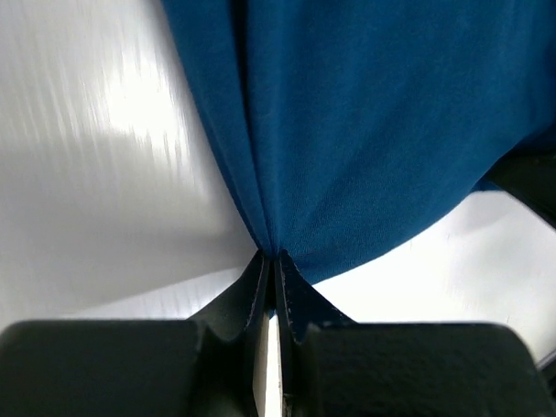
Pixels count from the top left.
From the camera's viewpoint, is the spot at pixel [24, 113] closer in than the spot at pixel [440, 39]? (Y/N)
Y.
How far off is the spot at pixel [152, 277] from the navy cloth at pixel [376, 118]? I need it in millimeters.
113
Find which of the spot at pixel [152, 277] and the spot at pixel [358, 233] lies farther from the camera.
spot at pixel [358, 233]
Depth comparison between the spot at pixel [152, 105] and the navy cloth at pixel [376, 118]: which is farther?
navy cloth at pixel [376, 118]
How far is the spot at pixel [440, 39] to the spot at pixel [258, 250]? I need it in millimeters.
123
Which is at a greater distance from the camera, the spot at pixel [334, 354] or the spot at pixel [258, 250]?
spot at pixel [258, 250]
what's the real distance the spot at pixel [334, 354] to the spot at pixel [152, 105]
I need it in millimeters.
105
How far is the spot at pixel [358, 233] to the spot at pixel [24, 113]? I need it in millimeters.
134
